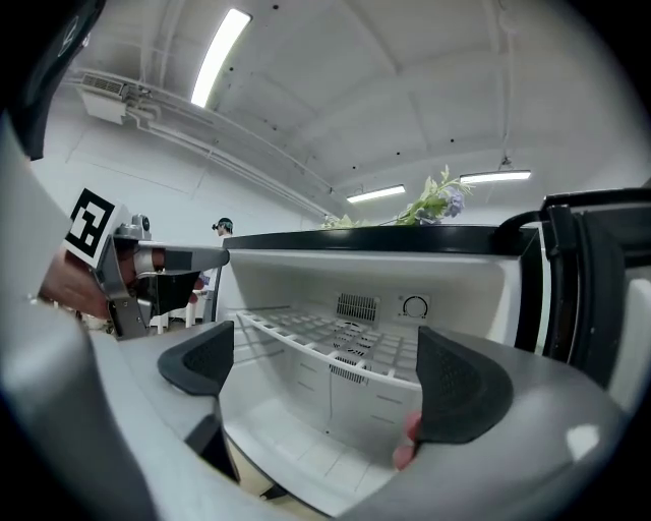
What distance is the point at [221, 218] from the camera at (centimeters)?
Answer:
255.7 cm
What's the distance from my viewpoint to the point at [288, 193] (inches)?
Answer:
127.6 in
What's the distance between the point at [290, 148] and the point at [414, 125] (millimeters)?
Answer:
2630 mm
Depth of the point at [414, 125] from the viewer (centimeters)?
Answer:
204.3 cm
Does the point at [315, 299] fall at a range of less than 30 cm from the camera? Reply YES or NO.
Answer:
NO
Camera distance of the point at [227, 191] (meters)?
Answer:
2.611 m
